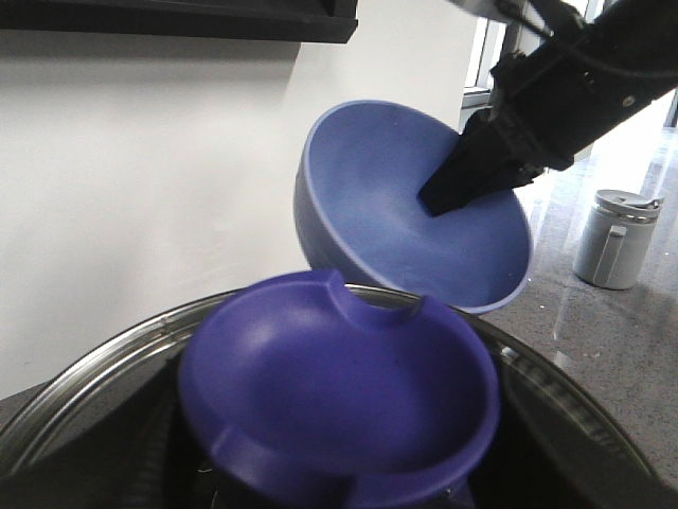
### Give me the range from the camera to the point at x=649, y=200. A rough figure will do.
721 millimeters

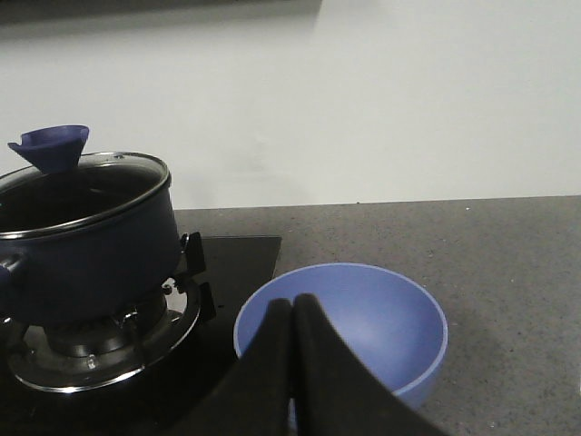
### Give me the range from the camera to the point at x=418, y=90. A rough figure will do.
590 millimeters

